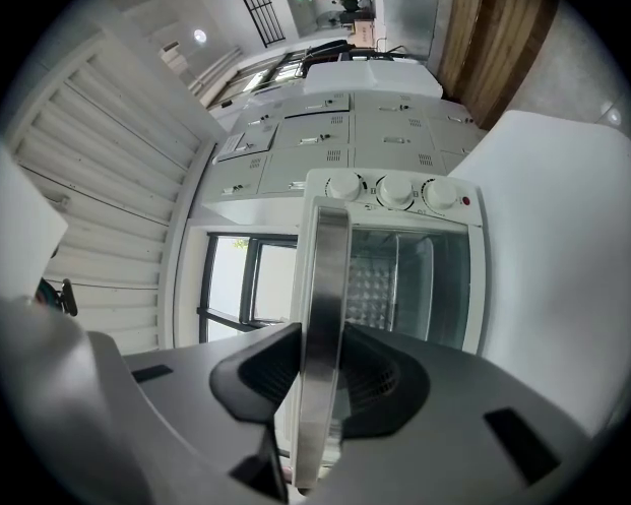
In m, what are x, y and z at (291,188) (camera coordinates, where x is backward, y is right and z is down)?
(-0.679, -0.114, -0.297)

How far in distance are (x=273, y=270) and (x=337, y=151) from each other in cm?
124.7

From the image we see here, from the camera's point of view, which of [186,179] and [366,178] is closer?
[366,178]

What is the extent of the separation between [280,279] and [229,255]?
0.691 meters

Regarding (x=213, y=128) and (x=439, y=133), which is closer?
(x=439, y=133)

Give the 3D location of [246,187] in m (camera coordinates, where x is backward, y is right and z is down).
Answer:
(-0.748, -0.370, -0.346)

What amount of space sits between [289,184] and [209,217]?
3.799 feet

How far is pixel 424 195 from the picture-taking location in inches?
6.28

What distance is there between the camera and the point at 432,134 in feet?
1.864

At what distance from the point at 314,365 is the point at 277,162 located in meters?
0.866

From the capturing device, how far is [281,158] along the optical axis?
728 mm

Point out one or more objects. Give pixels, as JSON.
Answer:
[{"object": "metal door handle", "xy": [323, 297]}]

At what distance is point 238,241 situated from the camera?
5.394 feet

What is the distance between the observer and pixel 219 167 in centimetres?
84.6

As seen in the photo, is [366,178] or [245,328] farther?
[245,328]

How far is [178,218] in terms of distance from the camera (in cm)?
135.1

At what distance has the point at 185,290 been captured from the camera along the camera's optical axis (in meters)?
1.378

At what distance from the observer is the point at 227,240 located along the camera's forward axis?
5.526 ft
